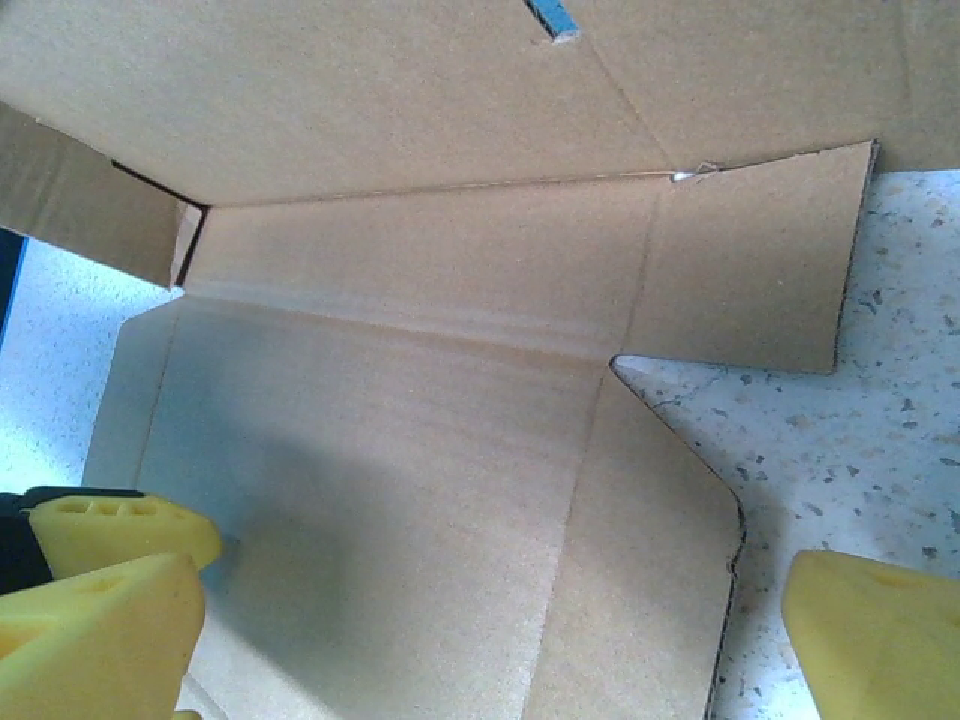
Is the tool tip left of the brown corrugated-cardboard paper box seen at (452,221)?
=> no
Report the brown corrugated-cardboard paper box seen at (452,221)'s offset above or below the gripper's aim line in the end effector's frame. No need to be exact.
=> up: 0.03 m
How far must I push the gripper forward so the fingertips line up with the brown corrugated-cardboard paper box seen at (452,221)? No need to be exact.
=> 0.13 m
